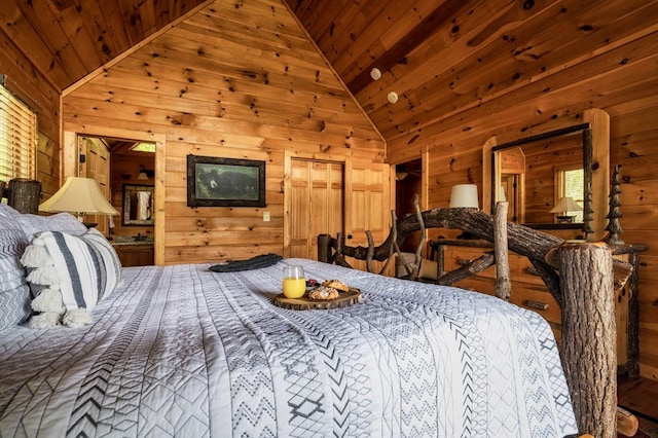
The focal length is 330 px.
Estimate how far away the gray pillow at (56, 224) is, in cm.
142.6
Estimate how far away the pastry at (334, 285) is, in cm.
118.8
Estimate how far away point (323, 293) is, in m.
1.095
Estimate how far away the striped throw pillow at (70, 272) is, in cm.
90.9
